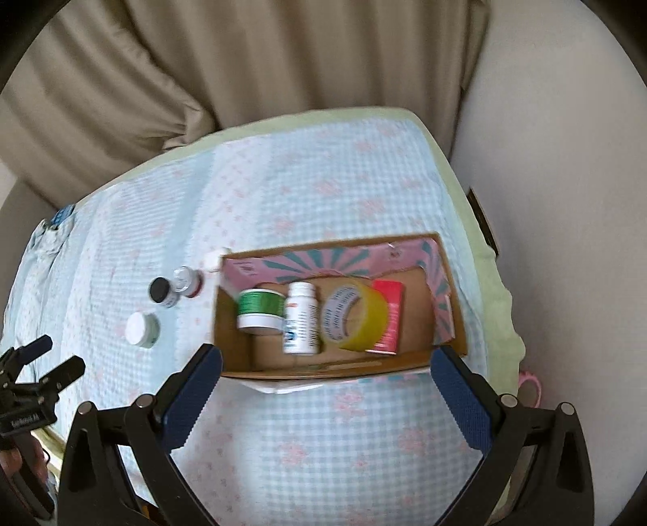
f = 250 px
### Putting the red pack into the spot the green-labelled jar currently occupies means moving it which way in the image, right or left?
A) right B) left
B

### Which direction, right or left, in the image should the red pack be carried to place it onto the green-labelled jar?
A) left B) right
A

